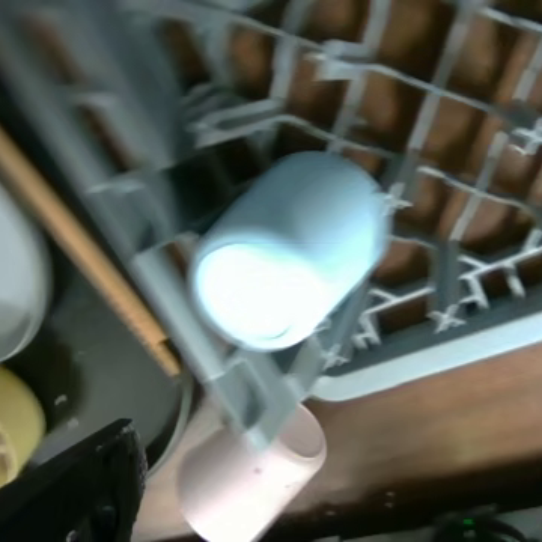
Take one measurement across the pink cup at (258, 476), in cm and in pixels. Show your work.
Real size ≈ 6.7 cm
Opposite edges: (212, 436), (289, 503)
Size in pixels = √((289 − 212)² + (503 − 436)²) = 102 px
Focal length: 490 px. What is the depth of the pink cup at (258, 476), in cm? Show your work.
Distance = focal length × real size / size in pixels = 490 × 6.7 / 102 = 32.2 cm
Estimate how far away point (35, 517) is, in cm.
6.5
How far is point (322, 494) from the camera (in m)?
0.38
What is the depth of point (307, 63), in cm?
24.8
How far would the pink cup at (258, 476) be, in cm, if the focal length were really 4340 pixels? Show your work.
Distance = focal length × real size / size in pixels = 4340 × 6.7 / 102 = 285.1 cm
